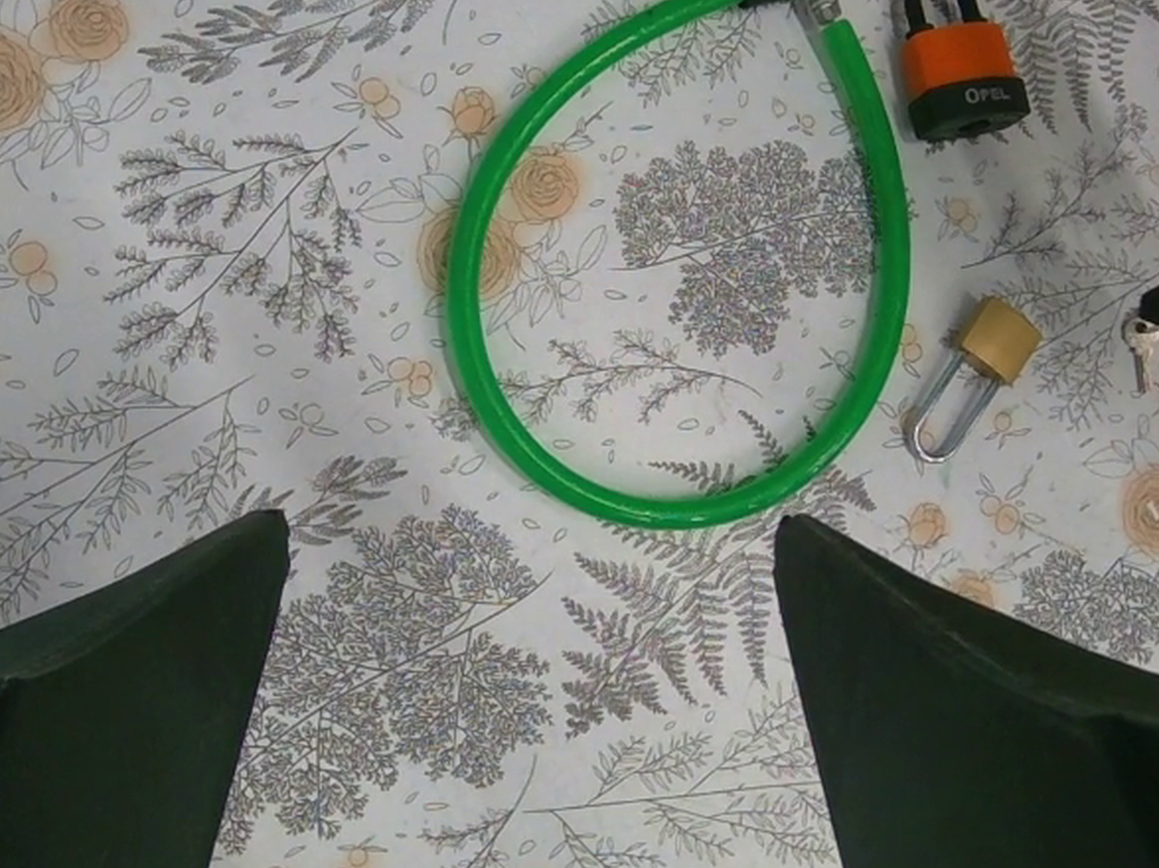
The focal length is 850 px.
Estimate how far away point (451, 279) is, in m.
0.32
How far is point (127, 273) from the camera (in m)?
0.31
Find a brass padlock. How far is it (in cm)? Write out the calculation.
Pixel: (1002, 338)
Edges: (921, 458), (1018, 311)
Size in pixels = sqrt((1018 - 921)^2 + (458 - 311)^2) = 176 px
Actual size ≈ 7.3 cm
Distance = focal length * actual size / size in pixels = 850 * 7.3 / 176 = 35.3 cm
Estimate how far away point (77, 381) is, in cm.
30.2
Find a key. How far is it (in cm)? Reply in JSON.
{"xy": [1134, 330], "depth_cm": 37.7}
